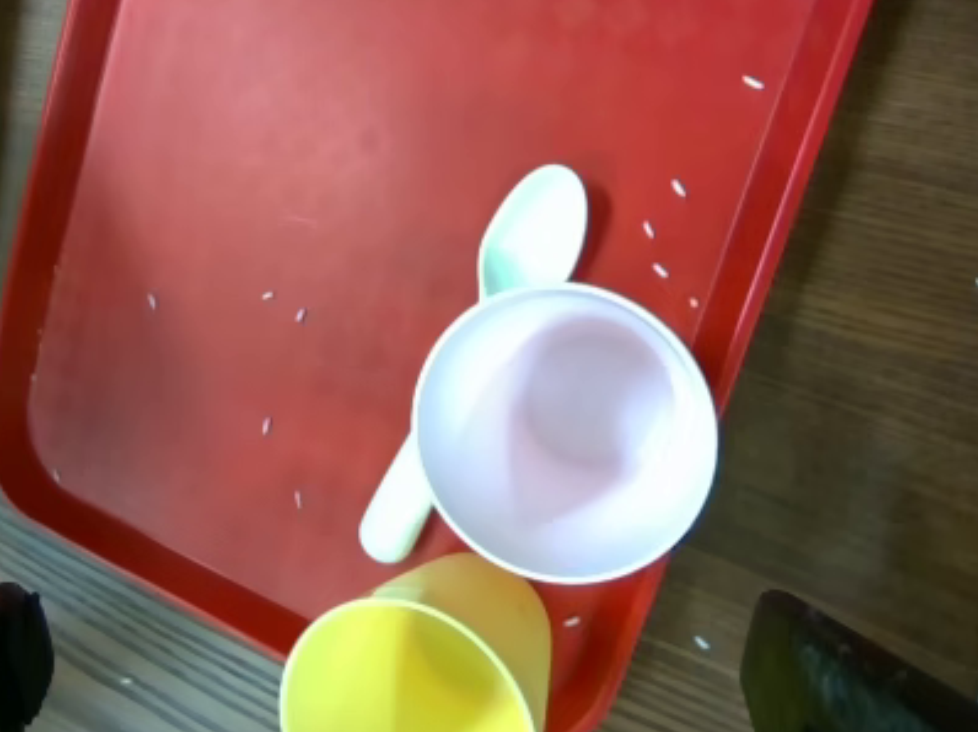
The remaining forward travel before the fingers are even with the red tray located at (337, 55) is 0.26 m.
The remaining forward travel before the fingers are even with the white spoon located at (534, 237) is 0.19 m.
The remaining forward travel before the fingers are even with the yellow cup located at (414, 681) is 0.14 m.
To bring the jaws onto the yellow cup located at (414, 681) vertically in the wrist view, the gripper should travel 0.16 m down.
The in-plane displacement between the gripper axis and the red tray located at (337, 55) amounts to 0.02 m to the left and 0.04 m up.
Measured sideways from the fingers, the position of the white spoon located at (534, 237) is 0.05 m to the right.
